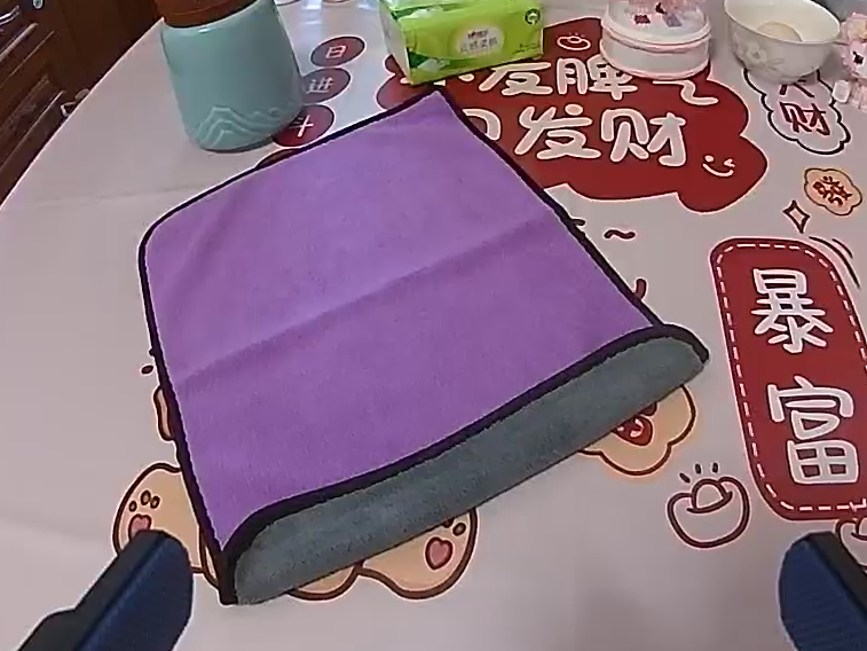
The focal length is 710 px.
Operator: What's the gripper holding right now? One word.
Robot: Nothing
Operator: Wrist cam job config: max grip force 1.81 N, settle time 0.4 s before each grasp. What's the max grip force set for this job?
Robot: The max grip force is set to 1.81 N.
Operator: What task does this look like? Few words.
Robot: Folding or unfolding a towel
Operator: What distance separates the white bowl near column 779, row 31 from the camera?
Robot: 57.5 cm.
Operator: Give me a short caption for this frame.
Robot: Partly folded cloth on a printed tablecloth
